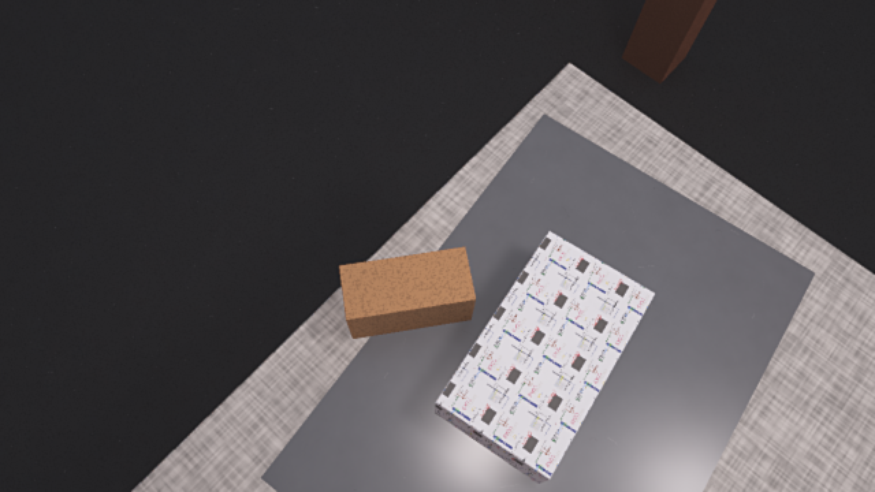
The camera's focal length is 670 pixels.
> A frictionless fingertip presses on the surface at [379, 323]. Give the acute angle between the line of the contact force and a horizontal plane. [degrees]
Approximately 0 degrees.
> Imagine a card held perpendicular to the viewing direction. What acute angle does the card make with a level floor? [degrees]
Approximately 23 degrees.
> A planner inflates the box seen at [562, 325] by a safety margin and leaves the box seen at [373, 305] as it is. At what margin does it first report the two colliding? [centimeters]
Approximately 2.4 cm.
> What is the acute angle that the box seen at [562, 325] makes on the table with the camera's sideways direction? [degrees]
Approximately 56 degrees.
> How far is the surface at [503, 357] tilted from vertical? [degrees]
Approximately 90 degrees.
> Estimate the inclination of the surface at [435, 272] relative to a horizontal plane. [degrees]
Approximately 0 degrees.
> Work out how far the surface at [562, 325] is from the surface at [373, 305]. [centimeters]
Approximately 20.7 cm.
